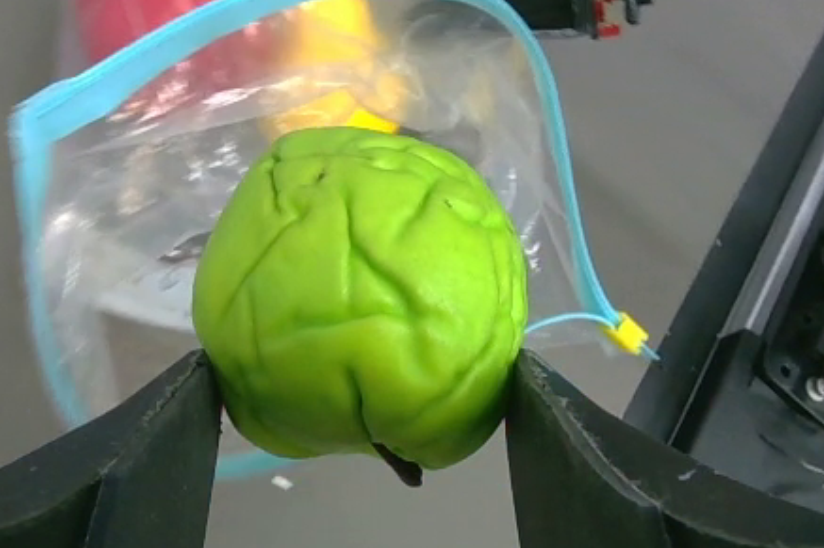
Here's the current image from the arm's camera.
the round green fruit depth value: 4.8 inches
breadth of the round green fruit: 2.4 inches
